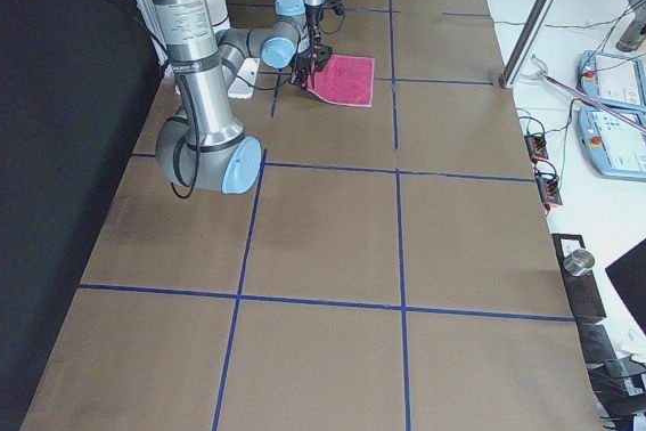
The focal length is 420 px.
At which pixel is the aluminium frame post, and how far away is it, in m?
(544, 10), 1.190 m
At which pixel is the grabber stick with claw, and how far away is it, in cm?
(545, 75), 162.4 cm
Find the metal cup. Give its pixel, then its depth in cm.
(578, 262), 108.1 cm
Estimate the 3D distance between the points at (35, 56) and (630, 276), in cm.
140.6
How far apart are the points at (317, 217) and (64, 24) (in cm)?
78.5
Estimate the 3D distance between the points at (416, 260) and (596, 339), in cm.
47.2
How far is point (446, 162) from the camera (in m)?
1.263
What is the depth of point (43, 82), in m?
0.963
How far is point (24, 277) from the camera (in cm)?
97.3
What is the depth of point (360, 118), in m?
1.357
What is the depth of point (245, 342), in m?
0.961
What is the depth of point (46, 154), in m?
0.997
